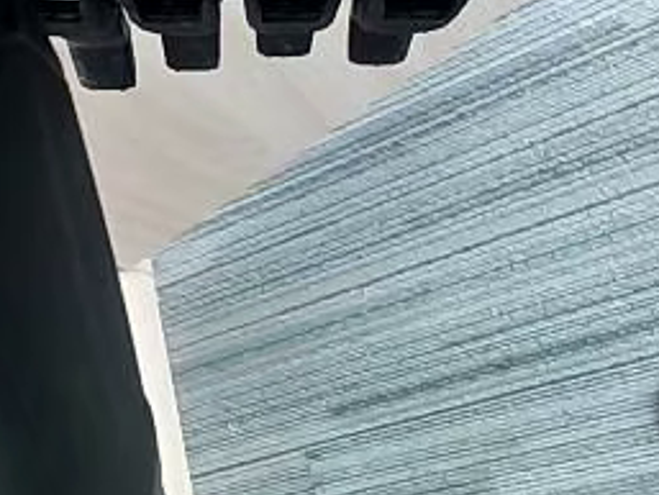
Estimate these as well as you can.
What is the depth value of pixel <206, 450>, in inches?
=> ~27.4 in
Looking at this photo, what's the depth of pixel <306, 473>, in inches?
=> ~25.9 in
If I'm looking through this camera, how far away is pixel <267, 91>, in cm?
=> ~56.8 cm
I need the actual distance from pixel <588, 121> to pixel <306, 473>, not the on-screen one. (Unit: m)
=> ~0.365 m
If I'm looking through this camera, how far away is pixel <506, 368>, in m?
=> ~0.612 m
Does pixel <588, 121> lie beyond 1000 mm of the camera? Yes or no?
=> No
